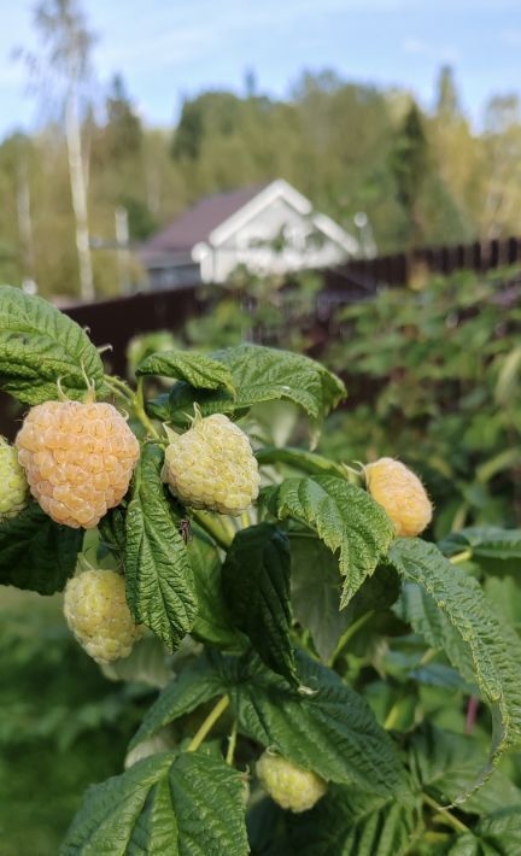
From the viewpoint of this photo, the green leaf at [157, 557] is 10.4 inches away.
The range from the camera to the ripe yellow raspberry at [77, 459] is 10.4 inches.
The image puts pixel [86, 358] at a depth of 10.6 inches.
The vector from the ripe yellow raspberry at [77, 459] to pixel [86, 358] has a length of 0.8 inches.
